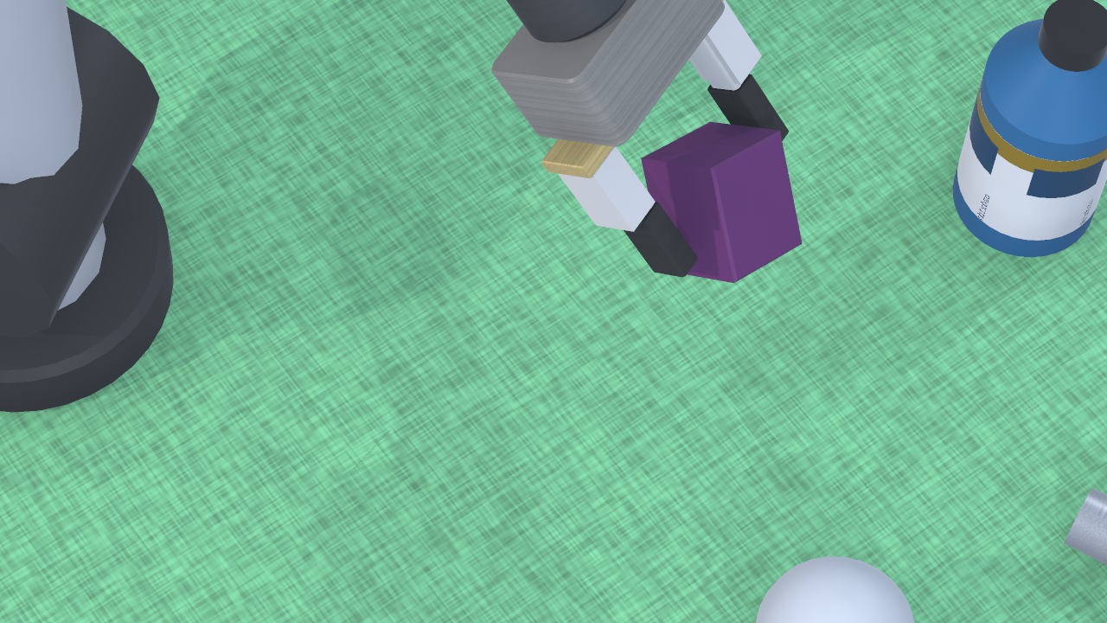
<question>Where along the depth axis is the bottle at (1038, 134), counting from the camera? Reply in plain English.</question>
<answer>I'd say 1.28 metres.</answer>
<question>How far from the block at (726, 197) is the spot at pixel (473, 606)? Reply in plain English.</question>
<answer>Best guess: 0.29 metres.</answer>
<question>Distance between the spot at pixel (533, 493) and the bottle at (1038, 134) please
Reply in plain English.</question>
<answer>Somewhere around 0.27 metres.</answer>
